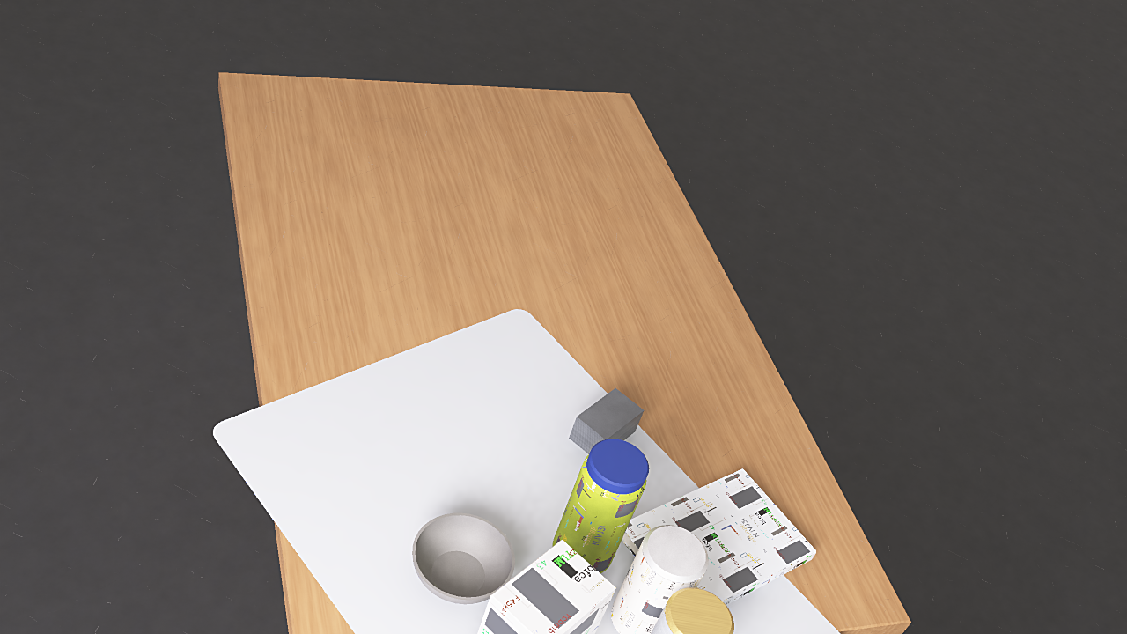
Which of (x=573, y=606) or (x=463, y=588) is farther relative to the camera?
(x=463, y=588)

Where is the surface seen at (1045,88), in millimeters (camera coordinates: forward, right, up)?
(4509, 1831, 868)

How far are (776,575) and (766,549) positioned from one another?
0.098ft

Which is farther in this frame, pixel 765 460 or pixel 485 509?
pixel 765 460

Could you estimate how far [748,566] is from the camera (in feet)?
4.187

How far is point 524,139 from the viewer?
70.60 inches

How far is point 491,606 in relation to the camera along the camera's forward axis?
1004 mm

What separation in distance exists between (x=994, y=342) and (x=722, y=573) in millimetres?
2241

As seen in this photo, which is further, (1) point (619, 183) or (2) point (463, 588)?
(1) point (619, 183)

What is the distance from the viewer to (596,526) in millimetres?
1172

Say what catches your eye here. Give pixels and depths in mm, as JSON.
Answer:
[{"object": "jar", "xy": [603, 501], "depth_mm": 1148}, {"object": "bowl", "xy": [462, 557], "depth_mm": 1210}]

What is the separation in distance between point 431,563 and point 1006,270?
2.773 meters

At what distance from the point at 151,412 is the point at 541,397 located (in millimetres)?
1280

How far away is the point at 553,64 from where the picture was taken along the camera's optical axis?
376.9cm

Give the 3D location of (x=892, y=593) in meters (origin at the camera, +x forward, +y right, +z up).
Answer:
(1.318, 0.365, -0.306)

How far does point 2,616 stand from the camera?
6.598 feet

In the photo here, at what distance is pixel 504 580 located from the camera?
117.3 cm

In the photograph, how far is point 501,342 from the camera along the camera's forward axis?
1.460 meters
